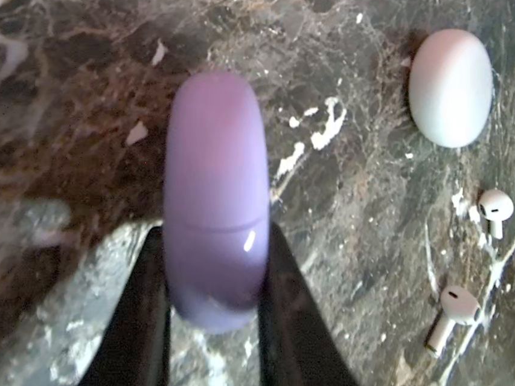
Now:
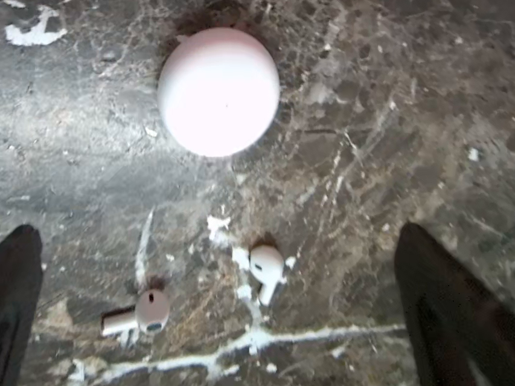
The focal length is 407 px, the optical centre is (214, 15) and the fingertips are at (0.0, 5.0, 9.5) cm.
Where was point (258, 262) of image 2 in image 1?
[493, 207]
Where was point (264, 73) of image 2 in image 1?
[482, 51]
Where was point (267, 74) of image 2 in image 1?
[483, 51]
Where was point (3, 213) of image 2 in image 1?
[351, 313]
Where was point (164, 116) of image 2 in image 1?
[434, 133]
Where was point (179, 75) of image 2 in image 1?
[440, 89]
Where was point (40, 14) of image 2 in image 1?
[328, 108]
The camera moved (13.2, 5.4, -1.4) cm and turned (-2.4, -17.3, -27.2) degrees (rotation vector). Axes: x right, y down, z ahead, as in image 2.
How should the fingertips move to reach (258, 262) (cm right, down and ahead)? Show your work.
In image 1: (493, 207)
Lens distortion: small
With the camera's turn undone = (493, 207) rotated by (2.4, 17.3, 27.2) degrees = (546, 395)
Disparity in x = 546 - 258 = 288 px
Pixels from centre = 546 - 214 = 332 px
Depth = (focal length * move right - pixels from centre * move ahead) / disparity = (407 * 13.2 - 332 * (-1.4)) / 288 = (5372.4 - (-464.8)) / 288 = 5837.2 / 288 = 20.3 cm
Right of the camera ~ 2.2 cm
Down from the camera ~ 11.6 cm
Offset = (right, down, depth) - fingertips = (2.2, 11.6, 20.3) - (0.0, 5.0, 9.5) = (2.2, 6.6, 10.8) cm
Between the fingers? no
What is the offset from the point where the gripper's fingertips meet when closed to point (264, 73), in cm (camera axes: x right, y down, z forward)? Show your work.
In image 1: (482, 51)
Lens distortion: small
With the camera's turn undone = (482, 51) rotated by (2.4, 17.3, 27.2) degrees = (637, 228)
Disparity in x = 637 - 264 = 373 px
Pixels from centre = 637 - 214 = 423 px
Depth = (focal length * move right - pixels from centre * move ahead) / disparity = (407 * 13.2 - 423 * (-1.4)) / 373 = (5372.4 - (-592.2)) / 373 = 5964.6 / 373 = 16.0 cm
Right of the camera ~ 2.0 cm
Down from the camera ~ 2.1 cm
Offset = (right, down, depth) - fingertips = (2.0, 2.1, 16.0) - (0.0, 5.0, 9.5) = (2.0, -2.9, 6.5) cm
Between the fingers? no
